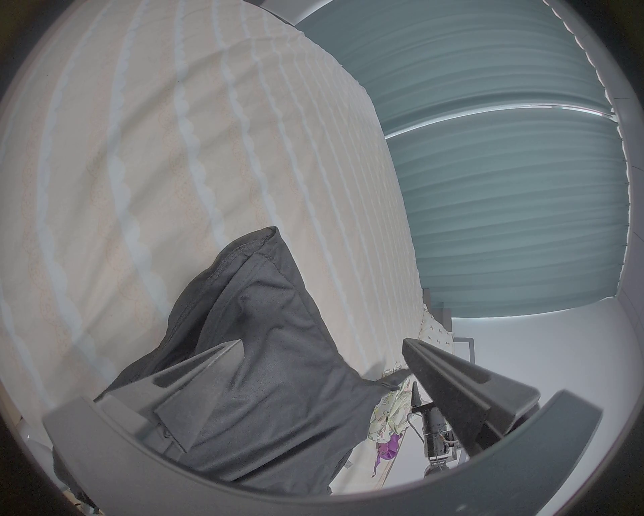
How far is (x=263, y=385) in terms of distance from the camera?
0.548 feet

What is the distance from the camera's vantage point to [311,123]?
302 mm

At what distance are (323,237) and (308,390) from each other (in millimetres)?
243

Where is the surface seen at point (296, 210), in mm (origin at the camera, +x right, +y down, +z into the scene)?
(-37, -68, 248)

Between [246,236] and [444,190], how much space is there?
1.467m

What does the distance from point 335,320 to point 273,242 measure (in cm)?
18.4

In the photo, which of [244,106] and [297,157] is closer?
[244,106]

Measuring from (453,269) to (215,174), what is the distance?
5.800ft

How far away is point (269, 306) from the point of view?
187 millimetres

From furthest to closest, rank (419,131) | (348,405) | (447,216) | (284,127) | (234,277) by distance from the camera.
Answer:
1. (447,216)
2. (419,131)
3. (348,405)
4. (284,127)
5. (234,277)

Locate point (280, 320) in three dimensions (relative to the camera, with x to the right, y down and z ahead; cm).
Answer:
(-4.9, 7.5, 19.8)

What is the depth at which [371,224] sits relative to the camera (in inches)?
19.11

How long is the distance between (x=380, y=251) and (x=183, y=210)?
505 millimetres

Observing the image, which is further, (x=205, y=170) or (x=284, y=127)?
(x=284, y=127)

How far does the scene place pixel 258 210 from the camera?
0.198 metres

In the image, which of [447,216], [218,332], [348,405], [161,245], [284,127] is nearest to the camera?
[161,245]

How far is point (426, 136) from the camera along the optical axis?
996 mm

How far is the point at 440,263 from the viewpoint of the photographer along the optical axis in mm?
1389

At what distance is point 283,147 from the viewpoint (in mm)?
236

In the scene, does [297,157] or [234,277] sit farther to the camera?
[297,157]

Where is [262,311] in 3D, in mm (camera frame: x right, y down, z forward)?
(-64, 58, 179)

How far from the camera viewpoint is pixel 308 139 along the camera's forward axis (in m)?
0.288

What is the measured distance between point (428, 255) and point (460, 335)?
2.674 feet
